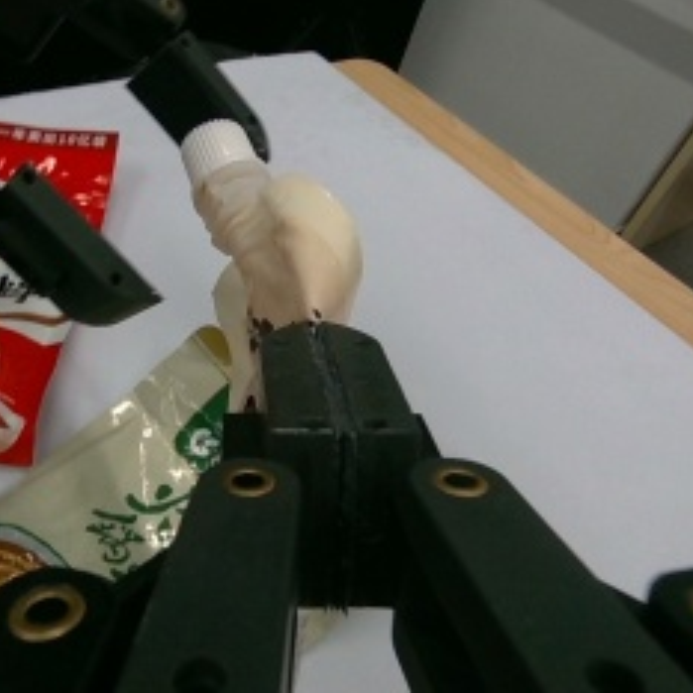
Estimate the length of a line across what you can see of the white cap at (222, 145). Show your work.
True size ≈ 1.7 cm
Opposite edges: (185, 161), (245, 137)
Apparent size = √((245 − 185)² + (161 − 137)²) = 65 px
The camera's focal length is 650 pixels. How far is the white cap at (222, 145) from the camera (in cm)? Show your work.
Depth = focal length × true size / apparent size = 650 × 1.7 / 65 = 17.0 cm
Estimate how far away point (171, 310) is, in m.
0.34
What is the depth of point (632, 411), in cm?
34.4
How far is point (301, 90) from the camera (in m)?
0.53
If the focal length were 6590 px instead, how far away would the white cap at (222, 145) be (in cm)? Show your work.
Depth = focal length × true size / apparent size = 6590 × 1.7 / 65 = 172.4 cm
